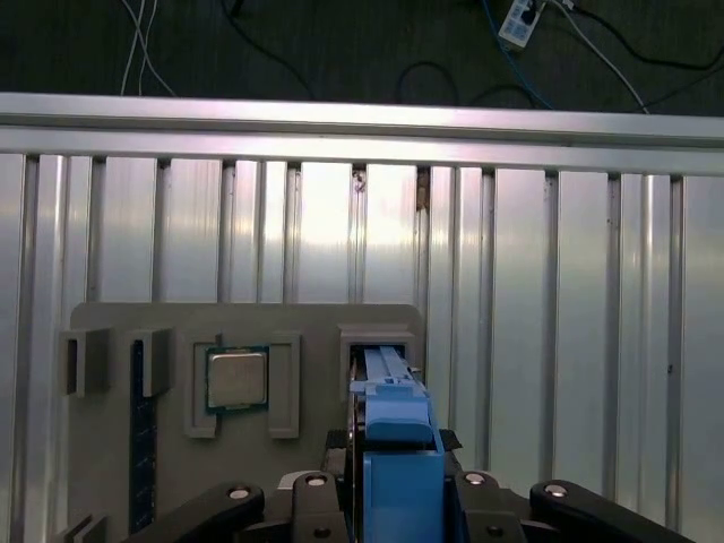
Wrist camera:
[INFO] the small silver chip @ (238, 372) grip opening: 3 cm.
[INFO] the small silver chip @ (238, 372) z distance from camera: 25 cm.
